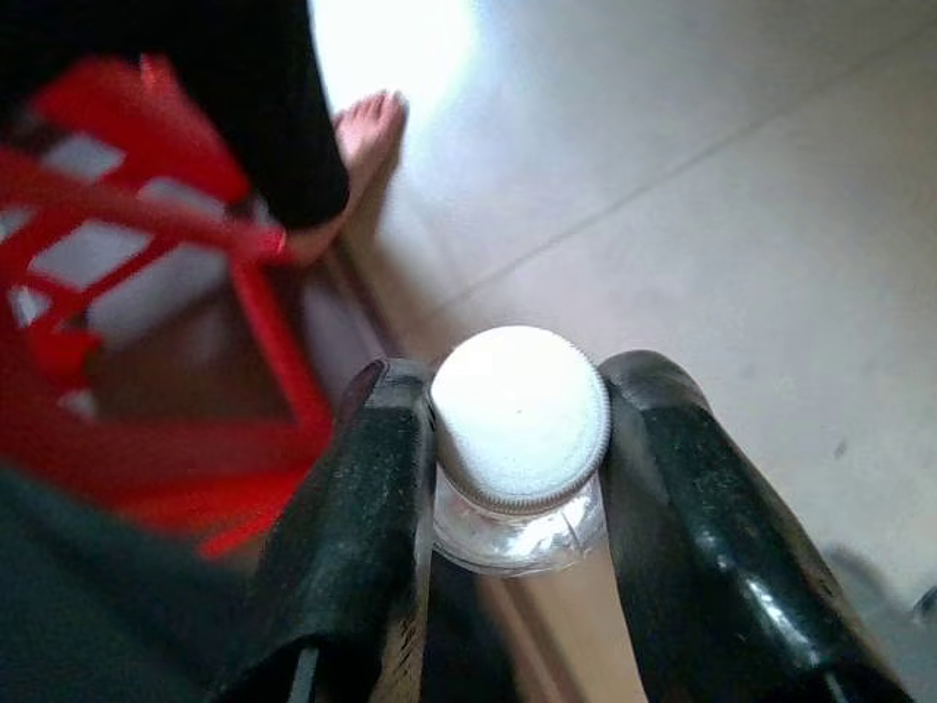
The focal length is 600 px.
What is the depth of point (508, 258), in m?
0.70
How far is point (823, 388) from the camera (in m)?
0.63
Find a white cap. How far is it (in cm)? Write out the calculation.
Location: (519, 396)
Endpoints: (509, 326), (535, 510)
Apparent size = √((535 − 509)² + (510 − 326)²) = 186 px
Physical size ≈ 2.8 cm
Distance from the camera = focal length × physical size / apparent size = 600 × 2.8 / 186 = 9.0 cm
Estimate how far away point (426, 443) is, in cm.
7.8
